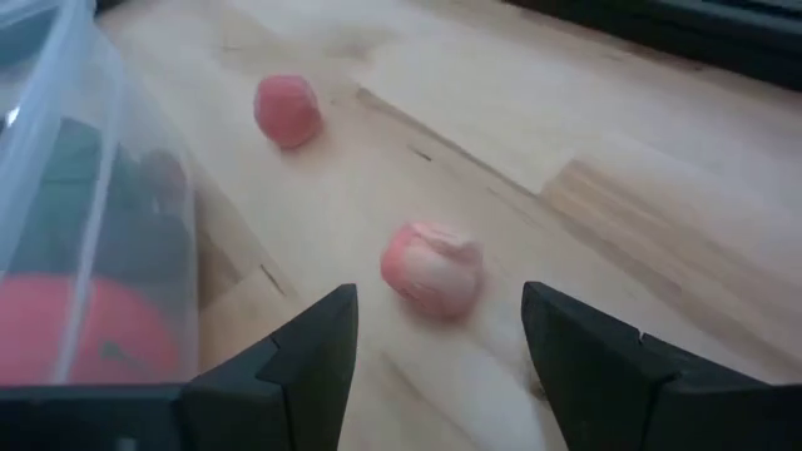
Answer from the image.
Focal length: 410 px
Operator: Determine the left-right offset of the pink berry @ (x=285, y=102) from the fingertips. Report lengths in centimeters.
Robot: Left: 6.4 centimeters
Operator: Given the gripper's current pointing direction, how far ahead of the fingertips is the pink berry @ (x=285, y=102) in centimeters?
Robot: Roughly 9.8 centimeters
